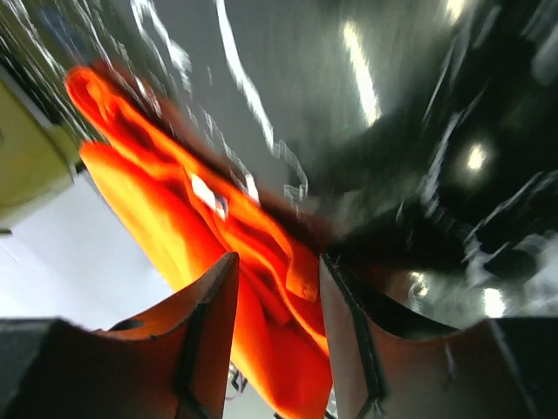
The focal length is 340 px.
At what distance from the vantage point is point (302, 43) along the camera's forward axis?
84mm

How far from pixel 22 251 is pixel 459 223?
90.1 centimetres

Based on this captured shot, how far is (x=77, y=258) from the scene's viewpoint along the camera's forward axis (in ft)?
2.67

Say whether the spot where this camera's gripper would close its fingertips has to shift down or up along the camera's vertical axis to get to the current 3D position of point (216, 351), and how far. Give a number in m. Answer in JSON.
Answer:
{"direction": "down", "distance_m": 0.021}

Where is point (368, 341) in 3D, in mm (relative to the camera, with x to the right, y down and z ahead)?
(18, 26, 69)

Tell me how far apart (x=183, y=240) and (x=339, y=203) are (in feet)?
0.40

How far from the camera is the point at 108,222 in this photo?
841 mm

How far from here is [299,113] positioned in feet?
0.33

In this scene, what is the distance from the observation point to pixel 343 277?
11.0 cm

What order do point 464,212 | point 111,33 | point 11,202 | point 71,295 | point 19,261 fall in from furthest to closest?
point 71,295, point 19,261, point 11,202, point 111,33, point 464,212

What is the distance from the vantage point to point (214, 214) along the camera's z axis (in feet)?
0.62

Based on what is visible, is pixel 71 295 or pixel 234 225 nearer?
pixel 234 225

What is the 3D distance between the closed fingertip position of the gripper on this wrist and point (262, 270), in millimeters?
30

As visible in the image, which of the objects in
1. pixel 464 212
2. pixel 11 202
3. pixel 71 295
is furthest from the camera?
pixel 71 295

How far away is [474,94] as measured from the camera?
0.06 meters

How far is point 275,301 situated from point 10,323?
0.500ft

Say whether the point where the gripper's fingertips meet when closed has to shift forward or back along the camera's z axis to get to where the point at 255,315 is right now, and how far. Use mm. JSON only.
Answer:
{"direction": "forward", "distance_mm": 27}

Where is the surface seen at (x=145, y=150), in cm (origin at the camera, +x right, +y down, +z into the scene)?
(-8.3, -3.8, 20.5)

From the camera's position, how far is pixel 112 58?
0.586 ft

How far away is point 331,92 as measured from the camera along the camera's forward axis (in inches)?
3.45

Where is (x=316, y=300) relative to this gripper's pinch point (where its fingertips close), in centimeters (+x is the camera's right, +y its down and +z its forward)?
(1.7, 2.0, 0.3)

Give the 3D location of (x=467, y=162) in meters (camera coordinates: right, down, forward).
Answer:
(0.040, -0.011, 0.073)

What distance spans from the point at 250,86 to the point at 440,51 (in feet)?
0.21

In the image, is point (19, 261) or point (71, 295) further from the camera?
point (71, 295)

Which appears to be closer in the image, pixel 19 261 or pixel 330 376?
pixel 330 376

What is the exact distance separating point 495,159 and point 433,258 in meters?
0.04

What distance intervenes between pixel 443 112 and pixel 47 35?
28.0cm
